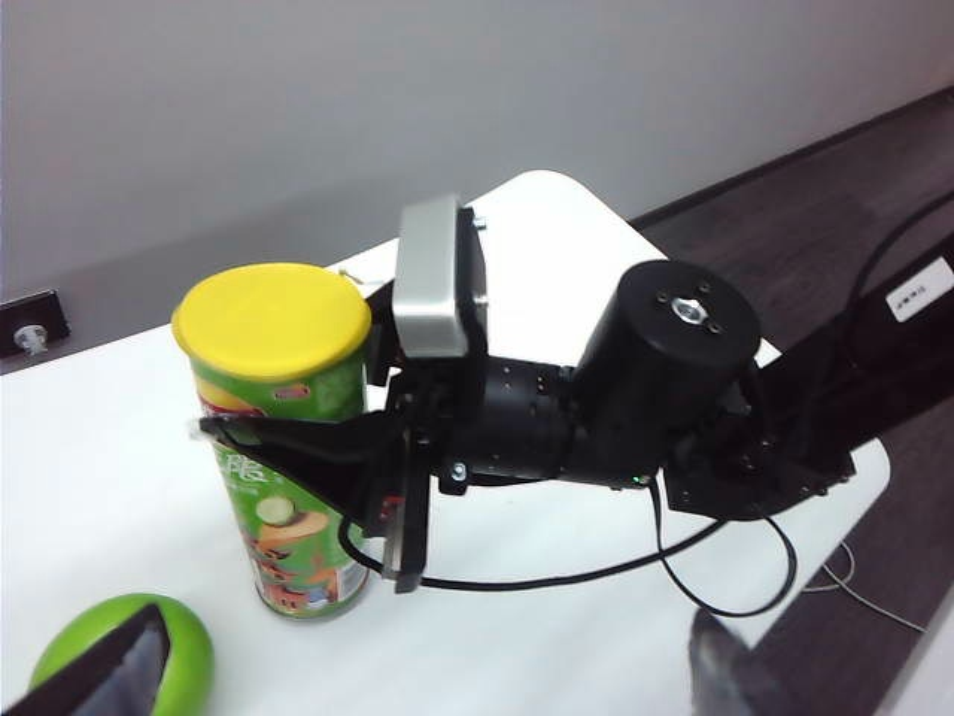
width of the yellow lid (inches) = 2.9
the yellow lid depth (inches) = 10.5
